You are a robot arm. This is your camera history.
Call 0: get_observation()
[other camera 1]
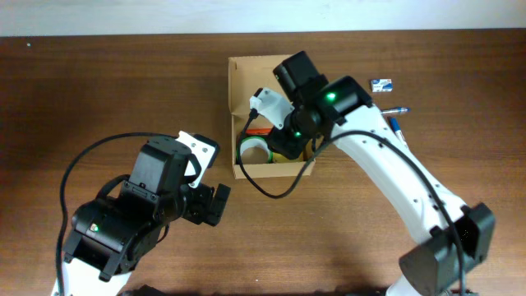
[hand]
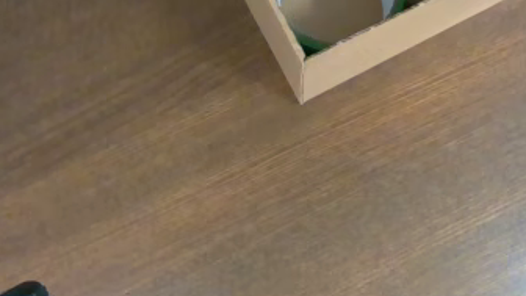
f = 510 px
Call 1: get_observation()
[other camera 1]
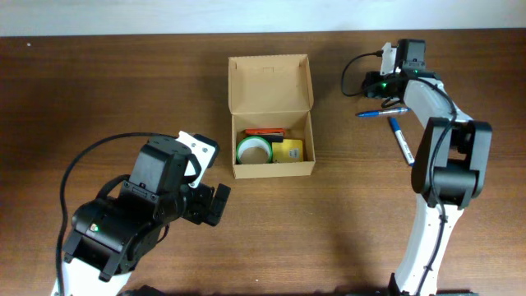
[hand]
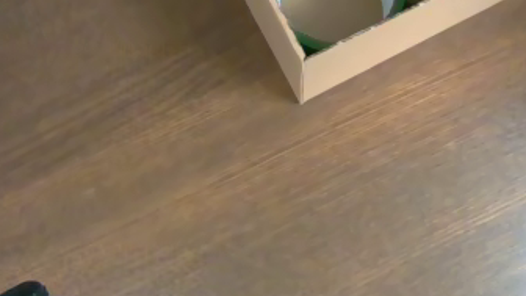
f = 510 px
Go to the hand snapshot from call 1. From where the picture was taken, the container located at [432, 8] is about 27 cm away.
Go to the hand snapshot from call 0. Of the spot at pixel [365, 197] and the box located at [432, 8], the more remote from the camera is the spot at pixel [365, 197].
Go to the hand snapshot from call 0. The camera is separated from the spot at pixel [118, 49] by 37 cm.
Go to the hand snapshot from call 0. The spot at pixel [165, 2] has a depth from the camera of 38 cm.
